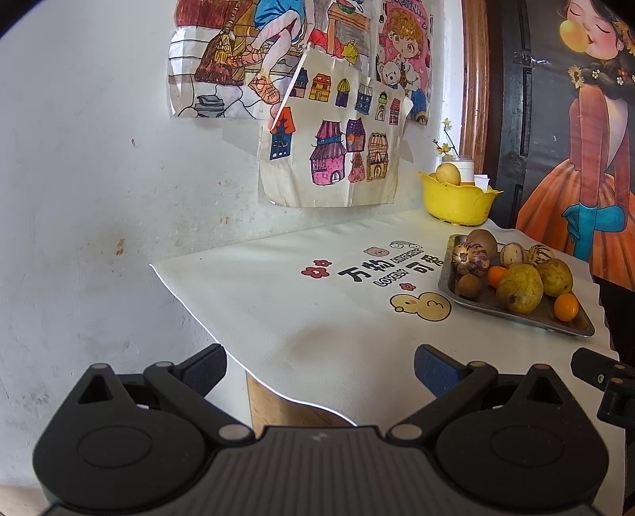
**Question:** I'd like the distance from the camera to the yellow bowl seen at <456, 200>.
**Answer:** 59.6 centimeters.

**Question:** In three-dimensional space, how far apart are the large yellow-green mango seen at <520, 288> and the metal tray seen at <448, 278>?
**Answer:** 9.4 centimeters.

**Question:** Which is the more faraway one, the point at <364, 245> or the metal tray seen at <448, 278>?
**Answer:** The point at <364, 245>.

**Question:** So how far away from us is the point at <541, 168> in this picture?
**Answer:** 72.4 centimeters.

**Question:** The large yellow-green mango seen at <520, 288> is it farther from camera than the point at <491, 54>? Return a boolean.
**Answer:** False

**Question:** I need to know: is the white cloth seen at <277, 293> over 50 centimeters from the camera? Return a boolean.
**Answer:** False

